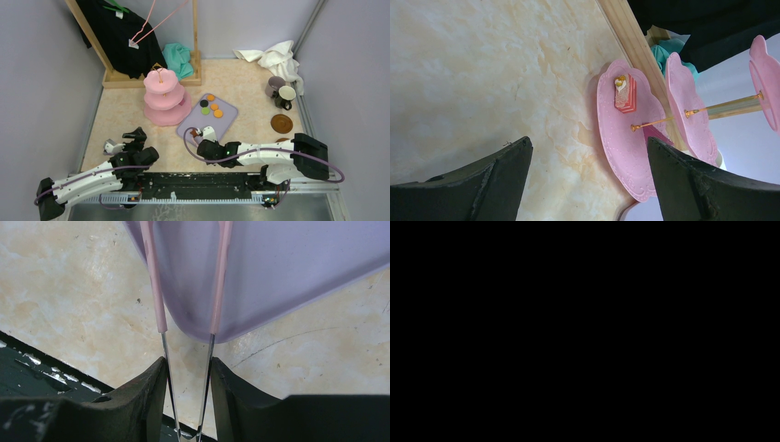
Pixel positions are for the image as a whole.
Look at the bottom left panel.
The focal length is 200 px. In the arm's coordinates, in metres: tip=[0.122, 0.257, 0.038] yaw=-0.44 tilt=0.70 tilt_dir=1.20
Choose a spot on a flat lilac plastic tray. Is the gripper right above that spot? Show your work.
Flat lilac plastic tray: at (298, 267)
Going straight down, the gripper lands at: (192, 351)
Gap right in the image ≈ 0.085 m
Gap up in the image ≈ 0.071 m
Image right, in the arm's axes = (cos(yaw), sin(yaw)) = (cos(-0.44), sin(-0.44)) = (0.905, -0.426)
Image up, in the arm's axes = (-sin(yaw), cos(yaw)) = (0.426, 0.905)
Move = gap right · image right + gap up · image up = 0.085 · (0.905, -0.426) + 0.071 · (0.426, 0.905) = (0.107, 0.028) m
Goal = tip + move = (0.122, 0.257) + (0.107, 0.028) = (0.229, 0.285) m
Distance to move = √(0.107² + 0.028²) = 0.111 m
Lined up (within 0.02 m)? 0.111 ≥ 0.02, so no
